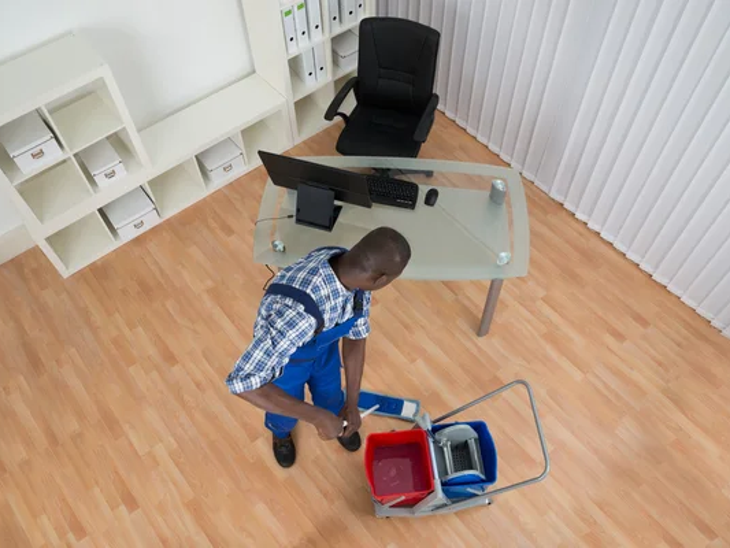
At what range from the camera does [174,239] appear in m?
3.83

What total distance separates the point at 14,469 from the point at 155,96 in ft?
7.19

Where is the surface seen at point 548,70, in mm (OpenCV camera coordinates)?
(1039, -1150, 3410)

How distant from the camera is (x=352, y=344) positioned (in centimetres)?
250

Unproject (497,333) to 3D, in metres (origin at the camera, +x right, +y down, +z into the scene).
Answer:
(0.76, 0.34, 3.47)

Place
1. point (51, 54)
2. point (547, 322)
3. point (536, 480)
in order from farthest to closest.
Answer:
1. point (547, 322)
2. point (51, 54)
3. point (536, 480)

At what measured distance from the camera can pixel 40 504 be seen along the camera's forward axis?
119 inches

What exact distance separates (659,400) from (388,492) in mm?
1611

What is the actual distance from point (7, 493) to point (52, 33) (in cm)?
229

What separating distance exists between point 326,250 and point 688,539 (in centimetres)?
228

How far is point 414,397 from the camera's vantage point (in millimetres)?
3283

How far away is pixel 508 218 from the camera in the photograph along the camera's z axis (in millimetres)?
2987

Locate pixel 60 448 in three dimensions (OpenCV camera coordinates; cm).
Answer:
(-158, 91, 318)

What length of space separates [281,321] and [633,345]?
231cm

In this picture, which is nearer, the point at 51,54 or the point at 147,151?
the point at 51,54

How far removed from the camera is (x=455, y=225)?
9.68ft

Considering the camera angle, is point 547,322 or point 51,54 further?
point 547,322

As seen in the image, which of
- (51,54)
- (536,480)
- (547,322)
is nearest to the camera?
(536,480)

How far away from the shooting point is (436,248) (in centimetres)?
287

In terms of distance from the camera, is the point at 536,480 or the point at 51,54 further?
the point at 51,54

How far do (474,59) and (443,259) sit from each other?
1.66 meters

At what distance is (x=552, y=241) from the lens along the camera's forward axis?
12.4 ft

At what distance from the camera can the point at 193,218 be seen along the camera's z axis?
3.91 metres
